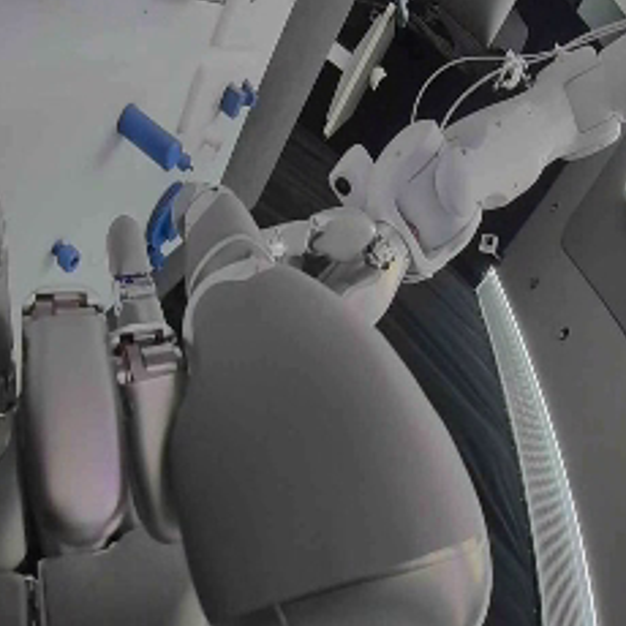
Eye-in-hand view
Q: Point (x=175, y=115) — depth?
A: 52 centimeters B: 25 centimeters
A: B
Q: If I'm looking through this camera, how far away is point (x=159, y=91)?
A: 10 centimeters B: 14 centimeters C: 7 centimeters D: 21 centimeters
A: D
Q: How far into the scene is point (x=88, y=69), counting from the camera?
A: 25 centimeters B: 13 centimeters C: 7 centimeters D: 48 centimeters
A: B
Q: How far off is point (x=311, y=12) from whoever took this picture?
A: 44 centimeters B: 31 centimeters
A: A
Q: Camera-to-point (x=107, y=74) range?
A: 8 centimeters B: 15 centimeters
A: B
